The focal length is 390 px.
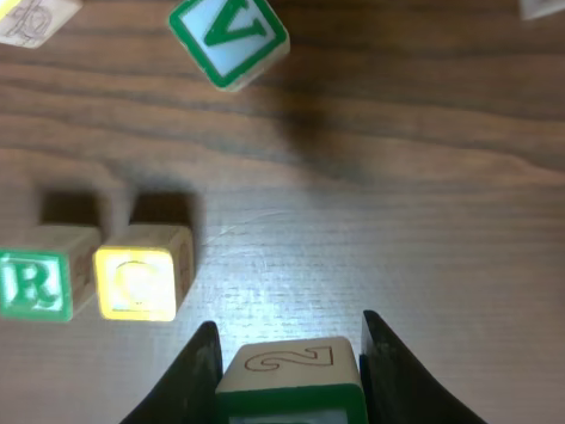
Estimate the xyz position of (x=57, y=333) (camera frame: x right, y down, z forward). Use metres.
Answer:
(-0.112, 0.061, 0.192)

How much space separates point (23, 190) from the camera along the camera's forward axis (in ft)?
0.564

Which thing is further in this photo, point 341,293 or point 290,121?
point 341,293

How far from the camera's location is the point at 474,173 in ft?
0.537

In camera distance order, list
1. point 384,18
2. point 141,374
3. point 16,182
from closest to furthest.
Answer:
point 384,18 → point 16,182 → point 141,374

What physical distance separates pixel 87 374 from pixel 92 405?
1.9 cm

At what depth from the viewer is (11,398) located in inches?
8.02

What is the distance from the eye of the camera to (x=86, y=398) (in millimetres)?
202

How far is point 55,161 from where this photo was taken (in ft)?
0.551

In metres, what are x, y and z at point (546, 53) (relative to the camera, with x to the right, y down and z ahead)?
(0.103, -0.062, 0.150)

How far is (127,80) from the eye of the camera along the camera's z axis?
0.158 meters

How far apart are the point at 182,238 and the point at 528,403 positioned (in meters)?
0.189

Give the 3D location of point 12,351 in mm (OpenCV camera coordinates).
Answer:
(-138, 71, 196)

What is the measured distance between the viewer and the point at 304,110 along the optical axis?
159mm

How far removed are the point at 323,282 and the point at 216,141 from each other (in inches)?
3.12

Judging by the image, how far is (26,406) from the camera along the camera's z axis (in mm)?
205

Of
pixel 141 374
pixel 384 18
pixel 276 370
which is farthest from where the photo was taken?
pixel 141 374

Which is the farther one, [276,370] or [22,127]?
[22,127]

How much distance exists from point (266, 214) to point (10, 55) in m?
0.125

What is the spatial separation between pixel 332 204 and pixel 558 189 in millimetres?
96

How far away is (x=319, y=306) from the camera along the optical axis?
0.183m

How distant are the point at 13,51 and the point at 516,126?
0.683ft

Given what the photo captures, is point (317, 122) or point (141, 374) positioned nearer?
point (317, 122)
